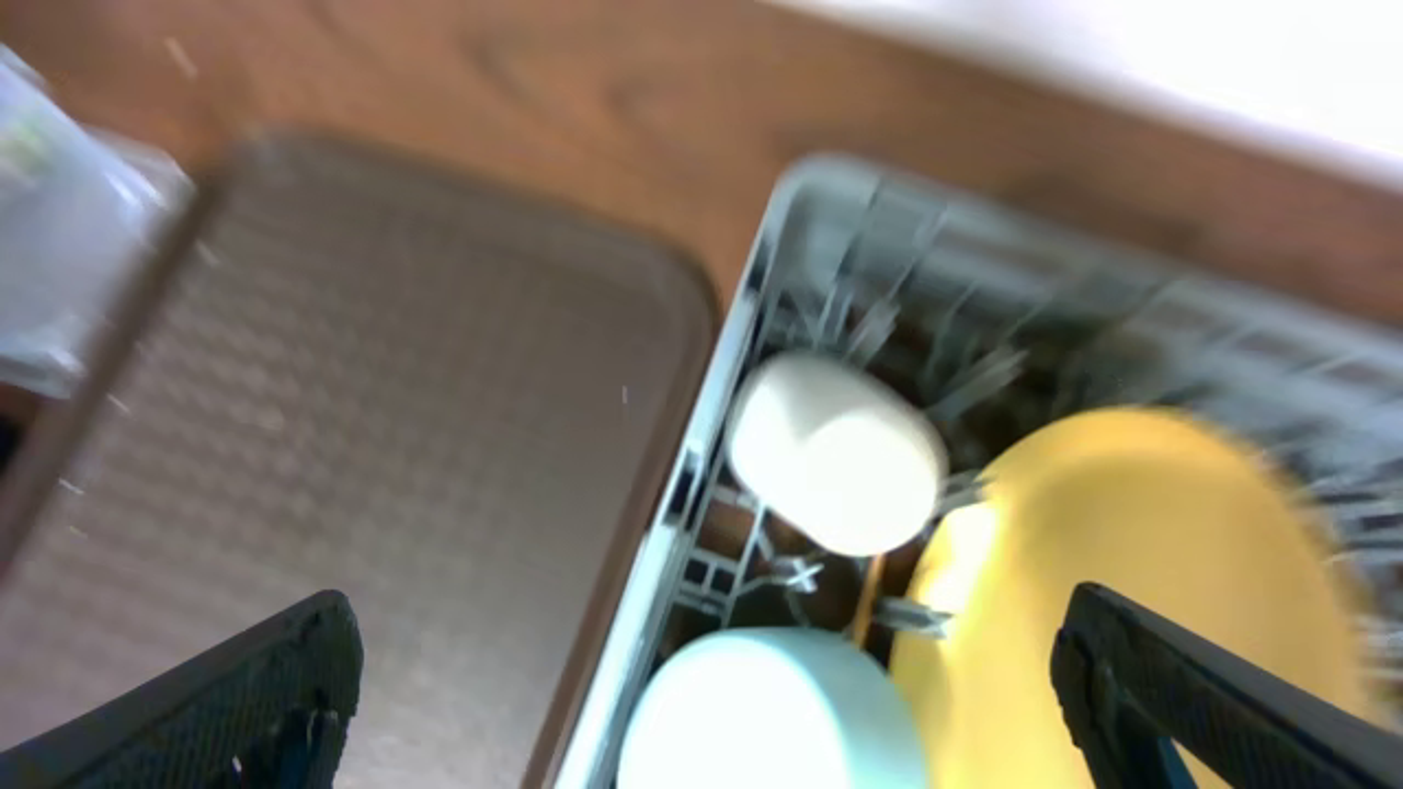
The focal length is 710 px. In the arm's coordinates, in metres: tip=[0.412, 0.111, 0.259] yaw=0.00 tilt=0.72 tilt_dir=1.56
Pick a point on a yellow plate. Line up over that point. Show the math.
Yellow plate: at (1136, 505)
Where the gripper would land: (690, 618)
Offset right in the picture ≈ 0.163 m
Offset up in the picture ≈ 0.042 m
Picture right, in the arm's axes = (cos(yaw), sin(yaw)) = (cos(0.00), sin(0.00)) = (1.000, 0.000)
Picture up, in the arm's axes = (-sin(yaw), cos(yaw)) = (0.000, 1.000)
Move = offset right × picture right + offset up × picture up = 0.163 × (1.000, 0.000) + 0.042 × (0.000, 1.000) = (0.163, 0.042) m
New position = tip + move = (0.412, 0.111) + (0.163, 0.042) = (0.575, 0.153) m
Length of the move = √(0.163² + 0.042²) = 0.168 m
Lined up before the move (within 0.02 m)? 0.168 ≥ 0.02, so no
